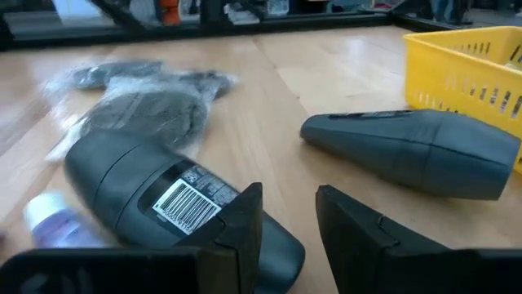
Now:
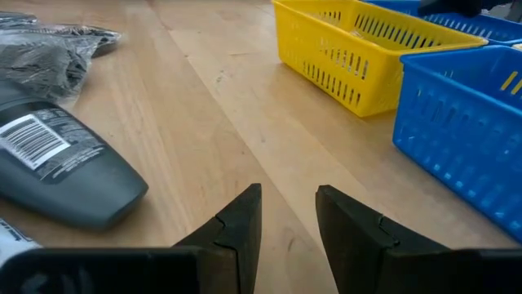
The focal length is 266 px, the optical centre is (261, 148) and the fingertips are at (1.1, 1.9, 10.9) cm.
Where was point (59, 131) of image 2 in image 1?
[209, 194]
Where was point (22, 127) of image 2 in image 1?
[177, 195]
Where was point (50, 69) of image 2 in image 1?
[177, 118]
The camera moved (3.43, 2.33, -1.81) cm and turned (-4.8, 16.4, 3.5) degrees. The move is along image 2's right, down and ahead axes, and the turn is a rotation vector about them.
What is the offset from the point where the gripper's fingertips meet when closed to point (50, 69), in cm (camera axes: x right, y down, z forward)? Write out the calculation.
Match in image 1: (177, 118)
Lens distortion: small, but the point shifts too little to triangulate reliably
Depth by eye ≈ 19.1 cm
Right of the camera ≈ -15.4 cm
Down from the camera ≈ -5.7 cm
From the fingertips = (right, down, depth) - fingertips = (-15.4, -5.7, 19.1) - (1.1, 1.9, 10.9) = (-16.5, -7.6, 8.2) cm
Between the fingers? no
